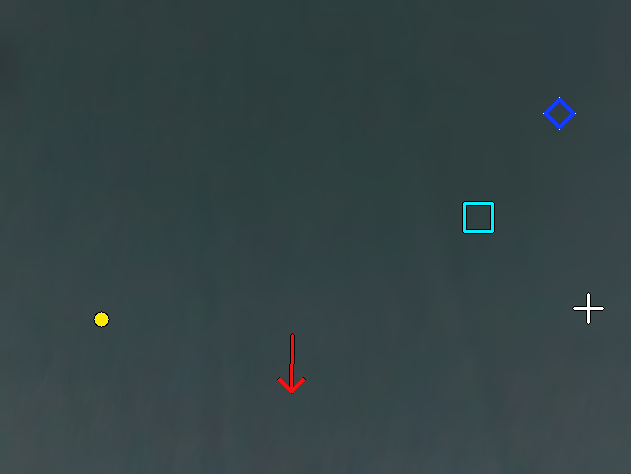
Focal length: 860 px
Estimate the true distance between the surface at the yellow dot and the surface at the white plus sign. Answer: About 227 mm.
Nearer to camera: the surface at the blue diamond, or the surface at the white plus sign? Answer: The surface at the white plus sign.
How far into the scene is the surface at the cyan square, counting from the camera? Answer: About 438 mm.
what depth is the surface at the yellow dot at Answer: About 406 mm.
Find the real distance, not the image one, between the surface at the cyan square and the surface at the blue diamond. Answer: About 88 mm.
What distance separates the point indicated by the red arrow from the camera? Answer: About 386 mm.
